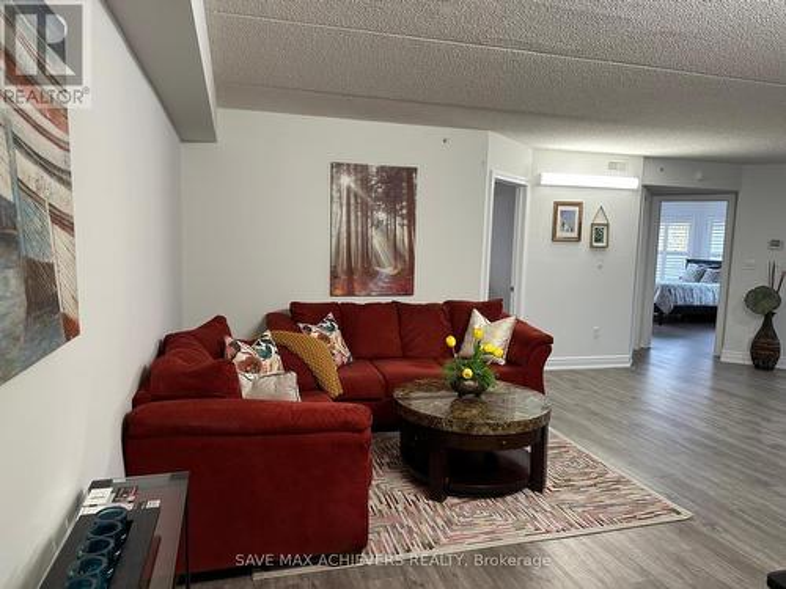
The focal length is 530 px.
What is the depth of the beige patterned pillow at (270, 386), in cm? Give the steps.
Edge pixels: (242, 392), (298, 386)
Actual span ≈ 28.9 cm
Span in pixels = √((298 - 242)² + (392 - 386)²) = 56 px
Distance from the camera = focal length × actual span / span in pixels = 530 × 28.9 / 56 = 273.5 cm
